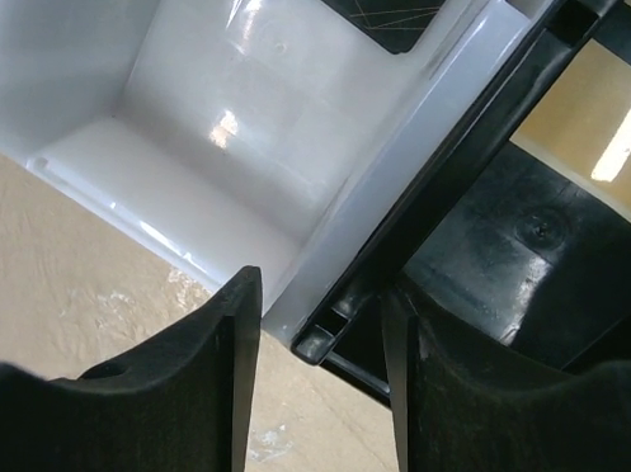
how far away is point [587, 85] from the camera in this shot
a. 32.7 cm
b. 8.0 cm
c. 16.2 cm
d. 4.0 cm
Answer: c
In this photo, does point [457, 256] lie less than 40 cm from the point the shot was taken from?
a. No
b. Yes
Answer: b
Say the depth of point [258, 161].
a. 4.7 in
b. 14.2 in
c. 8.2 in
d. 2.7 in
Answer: c
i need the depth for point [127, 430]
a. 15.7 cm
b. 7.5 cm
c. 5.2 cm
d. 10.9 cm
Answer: c
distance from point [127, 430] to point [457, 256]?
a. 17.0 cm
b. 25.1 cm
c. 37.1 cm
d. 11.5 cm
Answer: a
